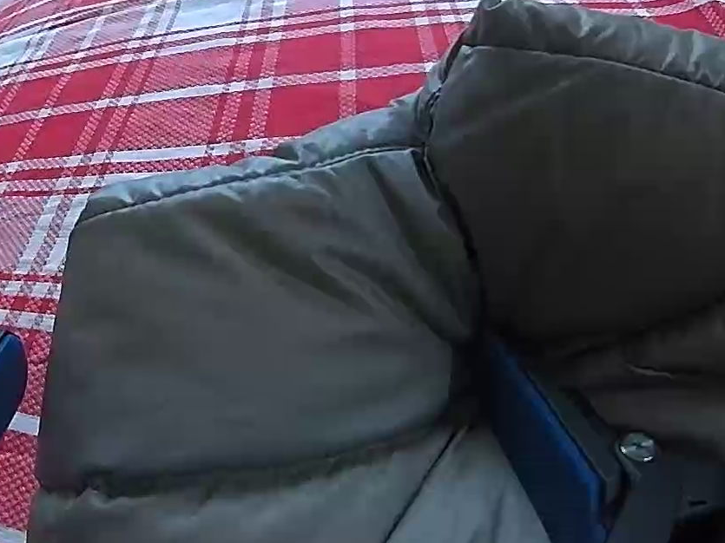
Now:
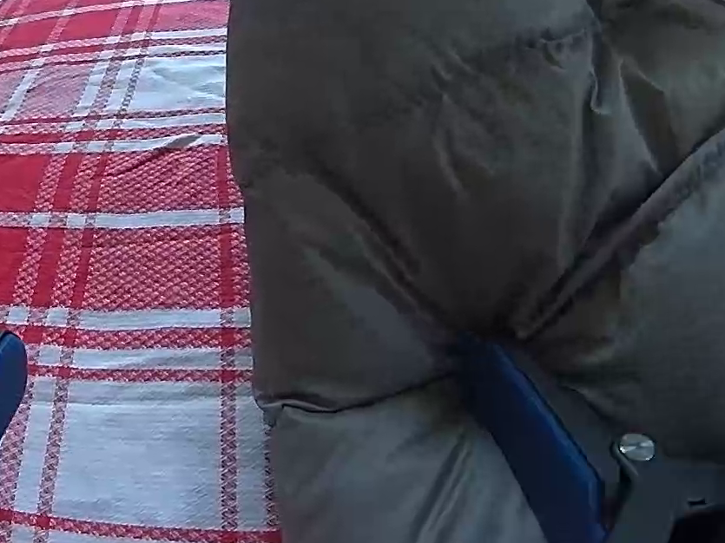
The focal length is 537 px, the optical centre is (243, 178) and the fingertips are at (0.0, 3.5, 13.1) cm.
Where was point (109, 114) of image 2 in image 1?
[47, 275]
